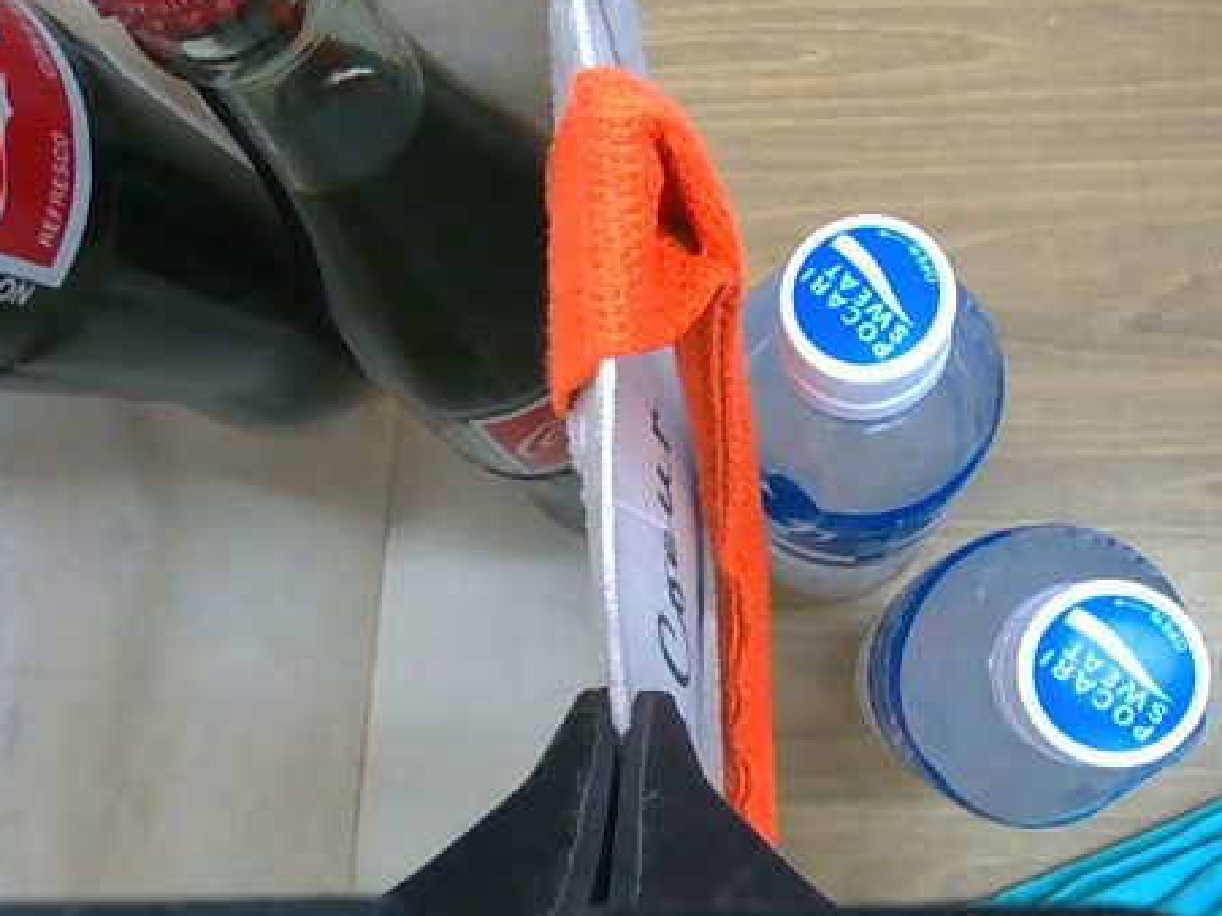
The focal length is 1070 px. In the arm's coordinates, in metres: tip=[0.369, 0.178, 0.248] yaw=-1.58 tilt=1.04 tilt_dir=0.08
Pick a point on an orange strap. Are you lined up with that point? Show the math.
Orange strap: at (643, 220)
Going straight down, the gripper lands at: (754, 737)
Gap right in the picture: about 0.008 m, after correcting for the viewing angle (in raw pixels, the point is left of the landing spot)
Gap up in the picture: about 0.059 m
Picture right, in the arm's axes = (cos(yaw), sin(yaw)) = (cos(-1.58), sin(-1.58)) = (-0.009, -1.000)
Picture up, in the arm's axes = (-sin(yaw), cos(yaw)) = (1.000, -0.009)
Move = gap right * picture right + gap up * picture up = 0.008 * (-0.009, -1.000) + 0.059 * (1.000, -0.009) = (0.059, -0.009) m
Goal = tip + move = (0.369, 0.178) + (0.059, -0.009) = (0.428, 0.169) m
Length of the move = sqrt(0.059^2 + (-0.009)^2) = 0.060 m
Lined up (within 0.02 m)? 0.060 >= 0.02, so no
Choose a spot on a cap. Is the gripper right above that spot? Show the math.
Cap: at (871, 288)
Going straight down, the gripper lands at: (754, 737)
Gap right in the picture: about 0.037 m
Gap up in the picture: about 0.071 m
Picture right, in the arm's axes = (cos(yaw), sin(yaw)) = (cos(-1.58), sin(-1.58)) = (-0.009, -1.000)
Picture up, in the arm's axes = (-sin(yaw), cos(yaw)) = (1.000, -0.009)
Move = gap right * picture right + gap up * picture up = 0.037 * (-0.009, -1.000) + 0.071 * (1.000, -0.009) = (0.071, -0.038) m
Goal = tip + move = (0.369, 0.178) + (0.071, -0.038) = (0.440, 0.140) m
Length of the move = sqrt(0.071^2 + (-0.038)^2) = 0.081 m
Lined up (within 0.02 m)? 0.081 >= 0.02, so no
